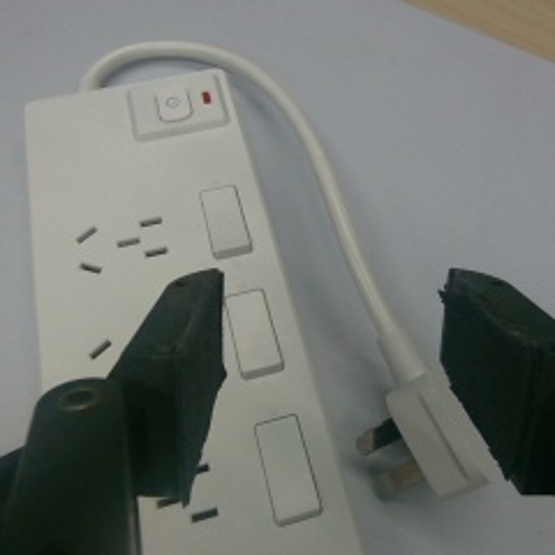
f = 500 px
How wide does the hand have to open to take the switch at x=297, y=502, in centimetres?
1.3 centimetres
